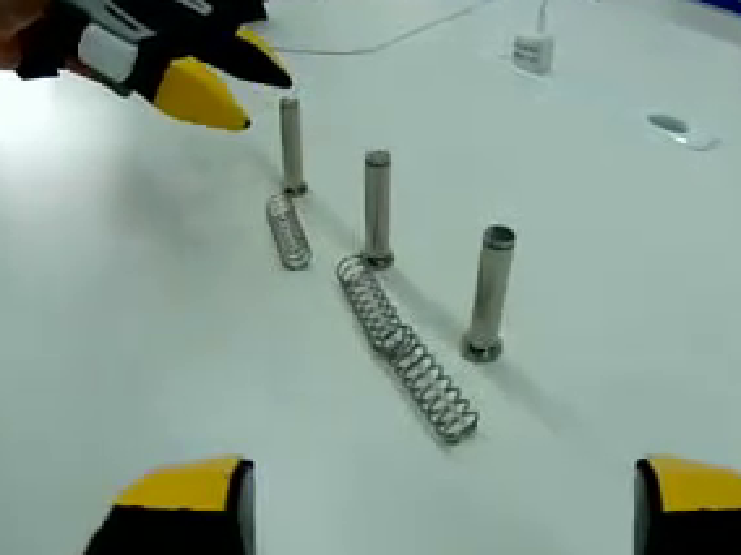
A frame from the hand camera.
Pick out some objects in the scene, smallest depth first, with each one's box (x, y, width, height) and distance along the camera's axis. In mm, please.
- metal spring: [337, 255, 143, 191]; 196 mm
- metal cylindrical pin: [462, 224, 52, 138]; 213 mm
- metal cylindrical pin: [363, 149, 31, 119]; 260 mm
- metal spring: [266, 193, 47, 78]; 276 mm
- metal cylindrical pin: [279, 96, 29, 99]; 311 mm

